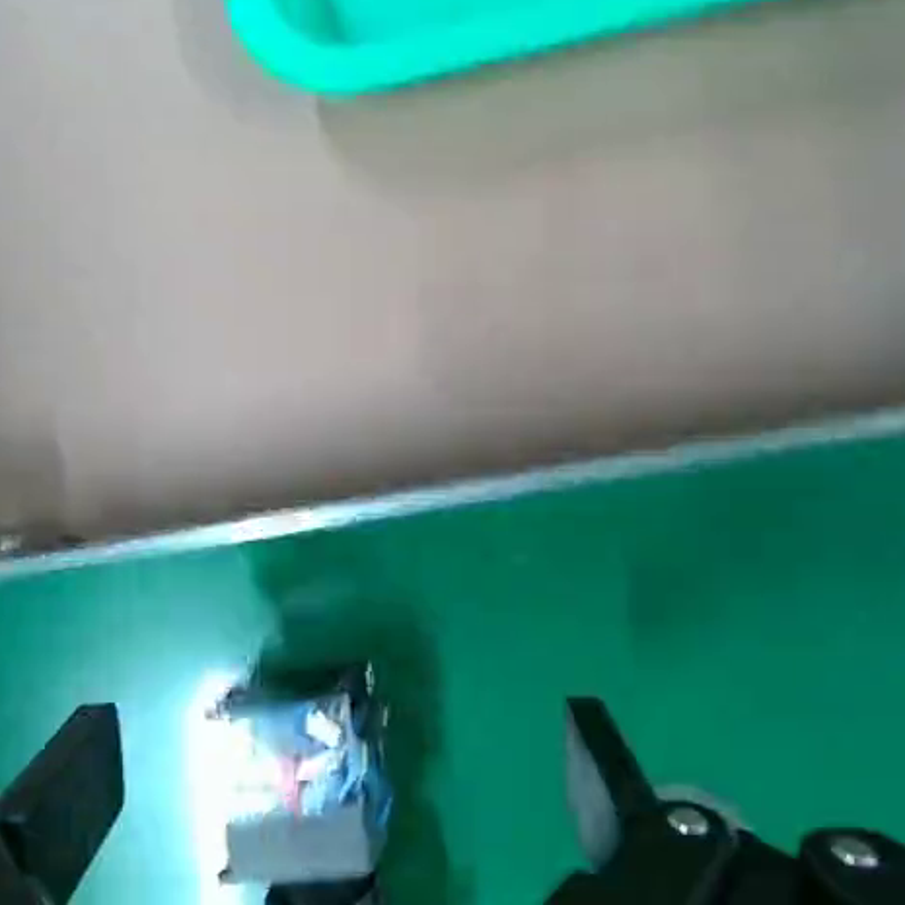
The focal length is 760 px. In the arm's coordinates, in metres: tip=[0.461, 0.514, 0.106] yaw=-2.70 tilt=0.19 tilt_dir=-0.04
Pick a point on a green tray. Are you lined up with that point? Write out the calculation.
Green tray: at (333, 30)
Where the gripper would land: (374, 661)
Offset right in the picture ~ -0.025 m
Offset up in the picture ~ 0.186 m
Picture right, in the arm's axes = (cos(yaw), sin(yaw)) = (cos(-2.70), sin(-2.70)) = (-0.904, -0.427)
Picture up, in the arm's axes = (-sin(yaw), cos(yaw)) = (0.427, -0.904)
Move = offset right * picture right + offset up * picture up = -0.025 * (-0.904, -0.427) + 0.186 * (0.427, -0.904) = (0.102, -0.157) m
New position = tip + move = (0.461, 0.514) + (0.102, -0.157) = (0.563, 0.357) m
Length of the move = sqrt(0.102**2 + (-0.157)**2) = 0.187 m
Lined up (within 0.02 m)? 0.187 >= 0.02, so no
